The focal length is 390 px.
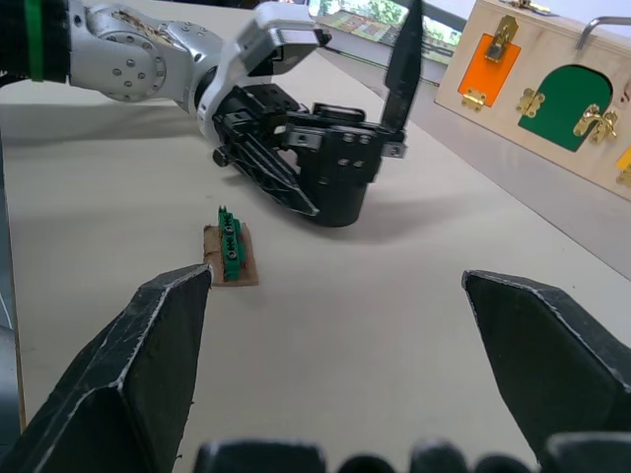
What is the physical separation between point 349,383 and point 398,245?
119mm

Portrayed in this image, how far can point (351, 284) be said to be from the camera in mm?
240

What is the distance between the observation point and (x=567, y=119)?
0.438 meters

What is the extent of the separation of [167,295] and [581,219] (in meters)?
0.409

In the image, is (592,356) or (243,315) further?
(243,315)

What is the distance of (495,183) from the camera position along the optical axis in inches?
15.26

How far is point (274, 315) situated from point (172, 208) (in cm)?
10.7

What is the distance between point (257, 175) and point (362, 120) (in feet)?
0.264

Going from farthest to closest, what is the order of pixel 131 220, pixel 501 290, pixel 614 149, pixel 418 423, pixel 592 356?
pixel 614 149 → pixel 131 220 → pixel 418 423 → pixel 501 290 → pixel 592 356

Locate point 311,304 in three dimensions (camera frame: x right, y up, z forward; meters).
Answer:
(-0.003, -0.039, 0.221)

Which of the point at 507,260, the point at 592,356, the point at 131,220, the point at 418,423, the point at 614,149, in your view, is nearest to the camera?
the point at 592,356

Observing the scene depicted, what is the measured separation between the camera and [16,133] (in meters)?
0.281

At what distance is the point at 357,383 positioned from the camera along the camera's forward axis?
0.622ft

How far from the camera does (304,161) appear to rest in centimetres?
24.8

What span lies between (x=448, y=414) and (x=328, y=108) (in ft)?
0.611

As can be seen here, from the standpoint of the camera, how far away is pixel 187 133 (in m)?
0.331

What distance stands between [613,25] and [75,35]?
1.608ft

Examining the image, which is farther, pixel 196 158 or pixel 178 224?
pixel 196 158

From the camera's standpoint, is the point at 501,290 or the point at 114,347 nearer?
the point at 114,347

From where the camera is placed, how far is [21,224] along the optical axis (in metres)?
0.219

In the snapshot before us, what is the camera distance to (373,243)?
0.274 m

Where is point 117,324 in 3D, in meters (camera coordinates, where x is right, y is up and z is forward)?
(-0.035, -0.015, 0.067)

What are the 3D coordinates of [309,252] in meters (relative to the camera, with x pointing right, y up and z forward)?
(-0.005, -0.011, 0.253)
